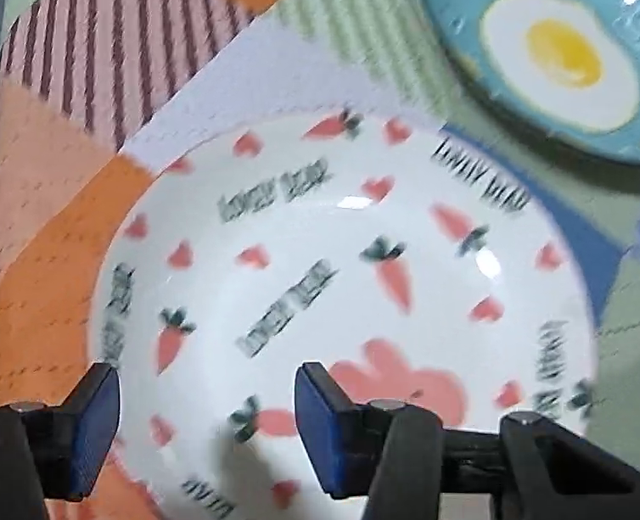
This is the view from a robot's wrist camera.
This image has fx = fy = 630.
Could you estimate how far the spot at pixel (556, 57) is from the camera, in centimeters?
35.7 cm.

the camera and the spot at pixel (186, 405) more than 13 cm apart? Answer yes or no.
Yes.

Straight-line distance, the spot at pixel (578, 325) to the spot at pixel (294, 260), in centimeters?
12.8 cm.

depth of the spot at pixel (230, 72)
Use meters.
0.336 m.

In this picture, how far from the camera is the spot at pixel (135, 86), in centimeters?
32.3 cm.

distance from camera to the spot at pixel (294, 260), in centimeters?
28.5 cm.

